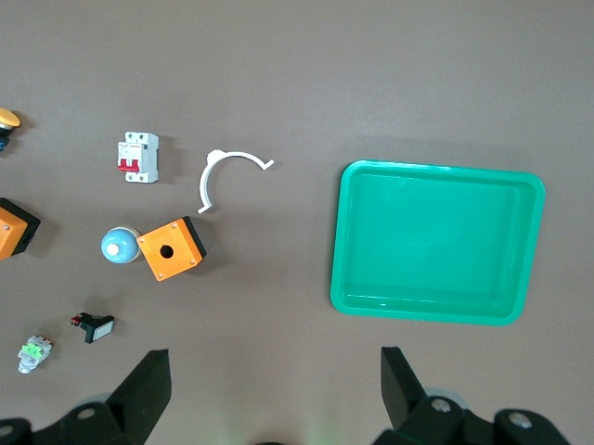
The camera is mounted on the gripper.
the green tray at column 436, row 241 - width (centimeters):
32.8
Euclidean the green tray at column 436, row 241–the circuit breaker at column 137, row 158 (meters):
0.504
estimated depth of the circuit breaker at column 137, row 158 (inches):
21.3
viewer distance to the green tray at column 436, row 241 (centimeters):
61.8
